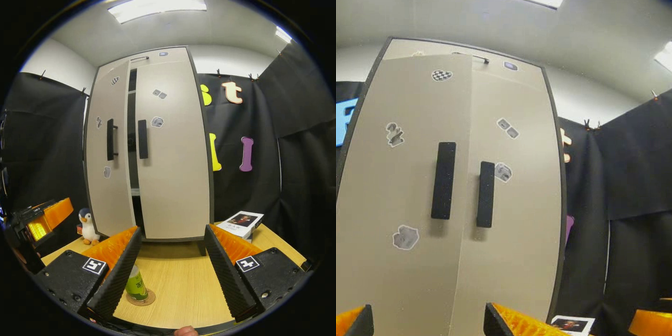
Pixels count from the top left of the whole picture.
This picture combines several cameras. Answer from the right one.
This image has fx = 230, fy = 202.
Question: Depth to pixel (625, 191), please. Give it in centimetres.
Answer: 59.4 centimetres

Question: Pixel (618, 261) from pixel (363, 321), distance? Give it in centimetres.
Answer: 62.3 centimetres

Question: Where along the depth axis is pixel (586, 113), counting from the camera? Give it in centimetres.
Answer: 169.1 centimetres

Question: In this picture, how far from the camera is pixel (363, 321)? Give it in centimetres.
Answer: 8.7 centimetres

Question: Of the two, pixel (580, 139) and pixel (632, 188), which one is farther back?
Answer: Pixel (580, 139)

Question: What's the camera depth reading for pixel (618, 261)? Give it in centimetres.
Answer: 53.0 centimetres

